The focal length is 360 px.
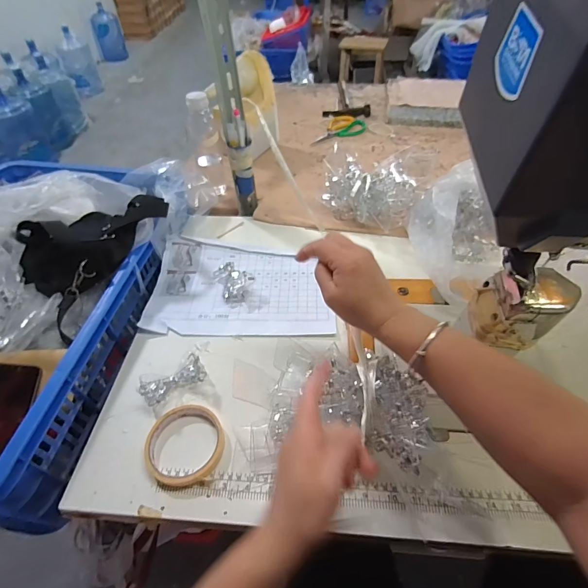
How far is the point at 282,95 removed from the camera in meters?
1.115

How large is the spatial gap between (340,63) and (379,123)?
163.1 cm

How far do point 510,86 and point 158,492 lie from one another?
46.9 centimetres

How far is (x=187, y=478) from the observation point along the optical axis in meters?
0.401

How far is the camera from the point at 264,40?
2.274 m

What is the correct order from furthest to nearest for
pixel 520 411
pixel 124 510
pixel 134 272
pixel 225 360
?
pixel 134 272 > pixel 225 360 > pixel 124 510 > pixel 520 411

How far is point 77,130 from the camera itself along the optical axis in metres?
2.316

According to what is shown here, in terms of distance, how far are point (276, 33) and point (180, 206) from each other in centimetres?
218.8

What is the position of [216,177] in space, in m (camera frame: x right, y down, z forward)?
(-0.166, -0.251, 0.780)

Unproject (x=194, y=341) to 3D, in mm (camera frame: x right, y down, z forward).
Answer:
(-145, 70, 531)

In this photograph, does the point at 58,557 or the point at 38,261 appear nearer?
the point at 38,261

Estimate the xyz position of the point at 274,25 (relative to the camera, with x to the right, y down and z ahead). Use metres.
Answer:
(-0.123, -1.686, 2.281)

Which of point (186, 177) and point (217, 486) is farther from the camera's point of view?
point (186, 177)

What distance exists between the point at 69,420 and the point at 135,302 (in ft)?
0.660

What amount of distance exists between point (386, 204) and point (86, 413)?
0.576 metres

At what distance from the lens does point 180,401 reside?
18.58 inches

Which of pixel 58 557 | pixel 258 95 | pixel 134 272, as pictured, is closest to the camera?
pixel 134 272

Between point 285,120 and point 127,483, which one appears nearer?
point 127,483

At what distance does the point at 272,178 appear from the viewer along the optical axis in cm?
82.4

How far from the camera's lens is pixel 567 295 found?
33.0cm

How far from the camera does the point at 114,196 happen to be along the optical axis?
0.662 m

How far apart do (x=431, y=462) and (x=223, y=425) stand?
24.3cm

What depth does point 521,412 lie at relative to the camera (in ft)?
0.886
